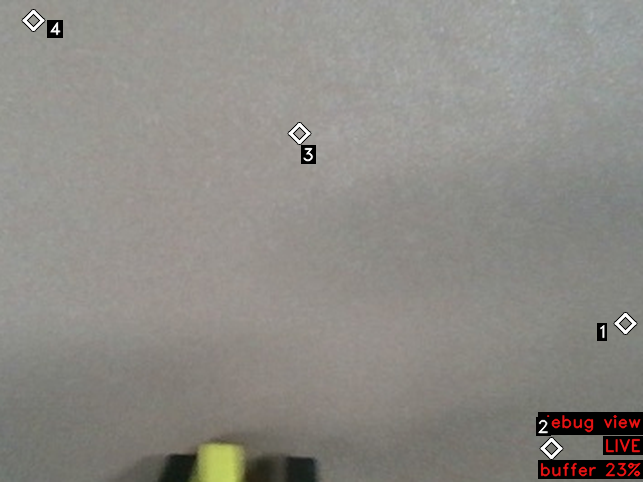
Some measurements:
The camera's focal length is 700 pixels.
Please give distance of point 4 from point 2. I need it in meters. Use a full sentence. Between point 4 and point 2, the distance is 0.161 metres.
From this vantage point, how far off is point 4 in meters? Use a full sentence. As far as I can tell, point 4 is 0.157 metres from the camera.
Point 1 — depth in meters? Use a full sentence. Point 1 has a depth from the camera of 0.178 metres.
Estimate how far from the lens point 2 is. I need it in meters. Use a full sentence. In this image, the depth of point 2 is roughly 0.176 metres.
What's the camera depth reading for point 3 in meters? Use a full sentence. From where the picture was taken, point 3 is about 0.166 metres away.
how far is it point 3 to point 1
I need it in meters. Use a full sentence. The actual distance between point 3 and point 1 is close to 0.094 metres.
